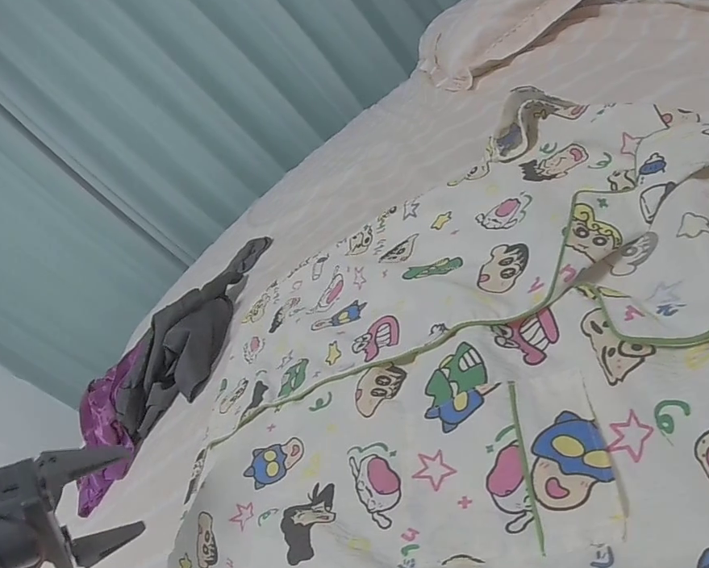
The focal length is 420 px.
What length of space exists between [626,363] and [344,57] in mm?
1644

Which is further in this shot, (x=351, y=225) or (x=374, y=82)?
(x=374, y=82)

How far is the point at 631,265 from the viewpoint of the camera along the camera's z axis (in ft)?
0.68

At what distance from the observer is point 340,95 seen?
161.0 cm

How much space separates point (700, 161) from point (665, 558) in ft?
0.76

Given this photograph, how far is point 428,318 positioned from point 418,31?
5.052ft

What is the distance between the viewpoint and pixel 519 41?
0.68 metres

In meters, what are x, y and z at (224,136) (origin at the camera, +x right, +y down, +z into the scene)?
(-0.518, -0.589, 1.704)

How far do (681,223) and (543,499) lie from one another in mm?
172

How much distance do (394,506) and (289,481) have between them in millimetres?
116

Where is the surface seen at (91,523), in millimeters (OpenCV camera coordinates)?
(-534, 407, 674)

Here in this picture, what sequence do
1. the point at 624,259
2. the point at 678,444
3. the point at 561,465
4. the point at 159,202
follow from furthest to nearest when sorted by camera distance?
the point at 159,202 > the point at 624,259 > the point at 561,465 > the point at 678,444

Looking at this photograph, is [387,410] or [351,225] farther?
[351,225]

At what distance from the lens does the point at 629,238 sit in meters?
0.22

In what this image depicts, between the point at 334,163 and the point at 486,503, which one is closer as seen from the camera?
the point at 486,503

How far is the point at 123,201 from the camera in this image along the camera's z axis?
1854mm

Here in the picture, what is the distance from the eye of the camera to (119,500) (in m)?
0.61

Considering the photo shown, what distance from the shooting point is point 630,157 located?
267 mm

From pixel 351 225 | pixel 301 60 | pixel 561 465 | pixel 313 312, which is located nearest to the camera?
pixel 561 465

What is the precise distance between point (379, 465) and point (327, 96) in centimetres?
160.9

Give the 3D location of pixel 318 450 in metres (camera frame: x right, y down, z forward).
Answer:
(-0.030, 0.118, 0.290)

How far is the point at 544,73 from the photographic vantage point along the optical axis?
1.791 ft

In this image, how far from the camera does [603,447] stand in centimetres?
14.5
